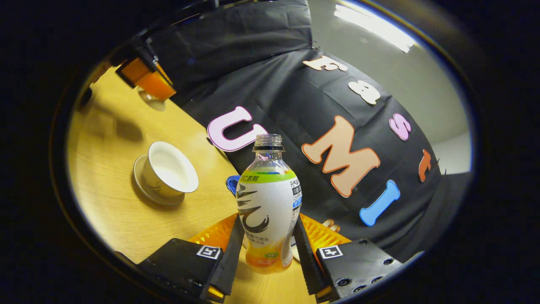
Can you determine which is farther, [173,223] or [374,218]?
[374,218]

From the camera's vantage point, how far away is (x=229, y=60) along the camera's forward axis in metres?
0.74

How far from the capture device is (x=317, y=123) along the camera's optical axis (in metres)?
0.69

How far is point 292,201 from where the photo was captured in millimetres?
105

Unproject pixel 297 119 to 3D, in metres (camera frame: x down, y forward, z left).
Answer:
(-0.230, 0.725, -0.151)

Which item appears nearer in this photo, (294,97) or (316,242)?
(316,242)

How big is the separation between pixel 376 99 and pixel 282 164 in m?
1.08

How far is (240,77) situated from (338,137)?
81.9 cm

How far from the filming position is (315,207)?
59.0 centimetres

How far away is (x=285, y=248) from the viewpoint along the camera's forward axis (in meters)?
0.11

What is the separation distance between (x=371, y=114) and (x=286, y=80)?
0.64 metres

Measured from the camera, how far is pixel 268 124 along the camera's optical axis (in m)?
0.76

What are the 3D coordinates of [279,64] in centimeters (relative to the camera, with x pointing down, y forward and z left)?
(-81.1, 83.6, -7.1)

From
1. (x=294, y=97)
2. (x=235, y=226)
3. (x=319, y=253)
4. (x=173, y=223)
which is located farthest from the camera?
(x=294, y=97)

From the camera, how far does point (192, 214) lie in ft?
0.70

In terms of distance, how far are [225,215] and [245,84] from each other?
91.9 centimetres

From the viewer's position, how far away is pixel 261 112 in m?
0.79

